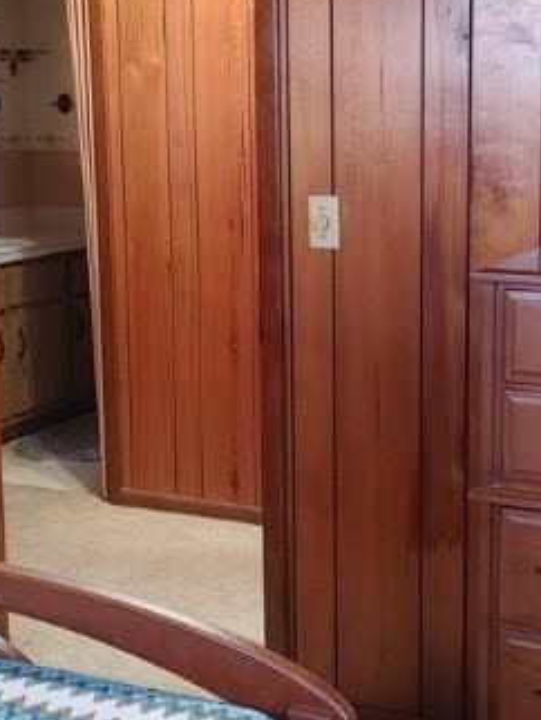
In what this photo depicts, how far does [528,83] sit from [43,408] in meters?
3.50

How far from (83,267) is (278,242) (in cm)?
292

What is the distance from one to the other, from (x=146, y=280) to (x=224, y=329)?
36 centimetres

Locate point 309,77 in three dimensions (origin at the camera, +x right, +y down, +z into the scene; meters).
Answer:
(0.09, -0.64, 2.61)

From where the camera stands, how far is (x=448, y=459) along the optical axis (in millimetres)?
2613

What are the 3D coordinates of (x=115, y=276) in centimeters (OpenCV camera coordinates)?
(-55, -31, 431)

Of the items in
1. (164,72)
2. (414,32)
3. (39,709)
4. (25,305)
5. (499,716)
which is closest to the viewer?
(39,709)

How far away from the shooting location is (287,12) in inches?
103

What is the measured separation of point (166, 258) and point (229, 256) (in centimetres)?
26

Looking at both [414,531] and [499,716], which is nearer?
[499,716]

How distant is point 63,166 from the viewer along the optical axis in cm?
585

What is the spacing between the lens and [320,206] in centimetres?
265

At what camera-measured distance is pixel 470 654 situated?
2.65 metres

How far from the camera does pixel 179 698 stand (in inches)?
61.3

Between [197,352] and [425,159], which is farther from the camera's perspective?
[197,352]

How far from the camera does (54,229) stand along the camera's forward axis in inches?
230

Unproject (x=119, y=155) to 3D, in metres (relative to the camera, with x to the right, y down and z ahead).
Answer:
(-0.53, -0.73, 4.20)

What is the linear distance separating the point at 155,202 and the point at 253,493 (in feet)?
3.54

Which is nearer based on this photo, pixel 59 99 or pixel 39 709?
pixel 39 709

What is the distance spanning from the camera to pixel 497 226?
246 centimetres

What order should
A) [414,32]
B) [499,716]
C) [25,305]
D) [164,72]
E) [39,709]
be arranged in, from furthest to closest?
[25,305] → [164,72] → [414,32] → [499,716] → [39,709]

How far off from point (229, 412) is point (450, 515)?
1.66m

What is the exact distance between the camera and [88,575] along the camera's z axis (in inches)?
150
